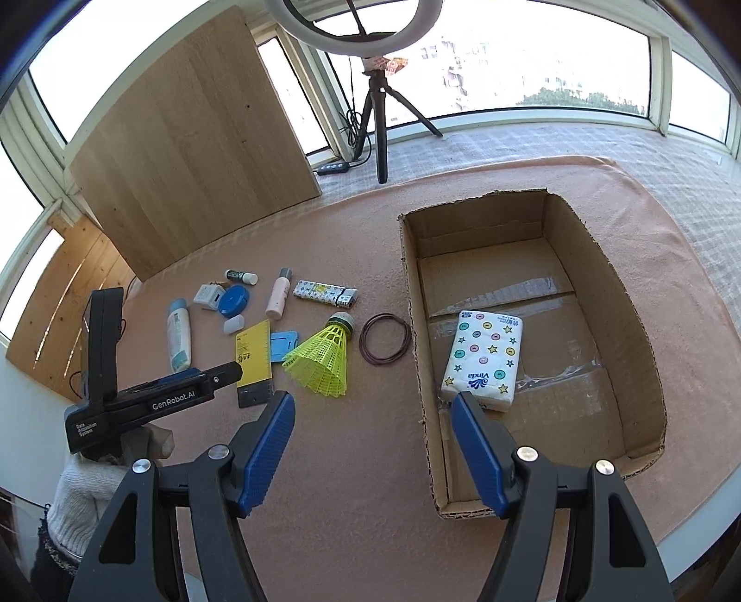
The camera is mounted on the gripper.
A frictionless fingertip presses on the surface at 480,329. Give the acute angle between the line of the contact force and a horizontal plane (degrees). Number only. 85
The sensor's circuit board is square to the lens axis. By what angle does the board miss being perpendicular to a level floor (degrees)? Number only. 50
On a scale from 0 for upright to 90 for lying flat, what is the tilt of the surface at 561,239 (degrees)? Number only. 7
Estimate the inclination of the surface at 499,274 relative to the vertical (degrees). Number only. 89
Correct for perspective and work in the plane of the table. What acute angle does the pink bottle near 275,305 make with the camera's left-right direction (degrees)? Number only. 84
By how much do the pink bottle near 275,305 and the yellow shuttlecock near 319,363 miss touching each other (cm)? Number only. 8
